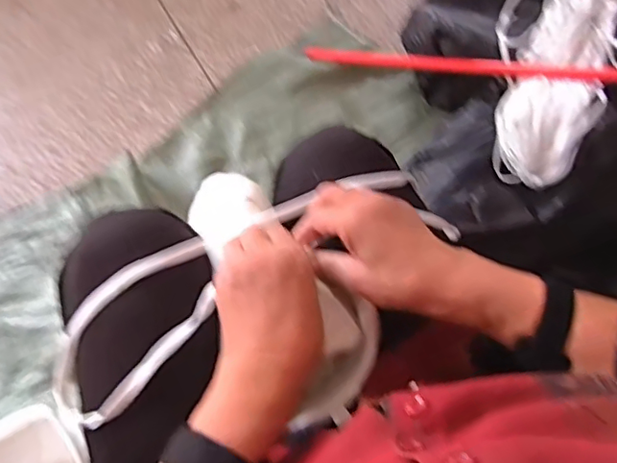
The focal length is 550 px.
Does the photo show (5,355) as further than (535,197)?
Yes

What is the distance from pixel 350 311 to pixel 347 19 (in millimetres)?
912

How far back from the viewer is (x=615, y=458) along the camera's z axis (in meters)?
0.225

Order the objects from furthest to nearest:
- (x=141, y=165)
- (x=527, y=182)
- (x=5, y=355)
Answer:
(x=141, y=165) → (x=5, y=355) → (x=527, y=182)

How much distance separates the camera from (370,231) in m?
0.408

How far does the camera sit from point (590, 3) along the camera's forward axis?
3.088 feet

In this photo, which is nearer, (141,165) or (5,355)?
(5,355)

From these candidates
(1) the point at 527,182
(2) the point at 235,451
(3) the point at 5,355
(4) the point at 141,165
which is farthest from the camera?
(4) the point at 141,165

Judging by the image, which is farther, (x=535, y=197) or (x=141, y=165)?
(x=141, y=165)

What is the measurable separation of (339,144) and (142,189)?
0.552 metres

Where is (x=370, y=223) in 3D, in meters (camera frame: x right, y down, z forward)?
(0.046, -0.009, 0.409)

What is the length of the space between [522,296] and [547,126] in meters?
0.505

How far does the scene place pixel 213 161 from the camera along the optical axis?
3.435ft

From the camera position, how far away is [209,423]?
360 mm

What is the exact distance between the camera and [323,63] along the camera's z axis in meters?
1.112

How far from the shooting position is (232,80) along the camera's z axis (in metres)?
1.107

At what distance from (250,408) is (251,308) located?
0.064 metres

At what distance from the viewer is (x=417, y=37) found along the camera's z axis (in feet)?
3.338

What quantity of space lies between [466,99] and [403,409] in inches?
31.01

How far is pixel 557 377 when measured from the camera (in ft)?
0.982

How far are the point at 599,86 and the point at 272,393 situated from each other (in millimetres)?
742

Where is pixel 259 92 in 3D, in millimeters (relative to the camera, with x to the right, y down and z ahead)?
(-99, -286, 1095)

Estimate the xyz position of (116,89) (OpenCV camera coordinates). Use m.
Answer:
(-0.396, -0.298, 1.121)
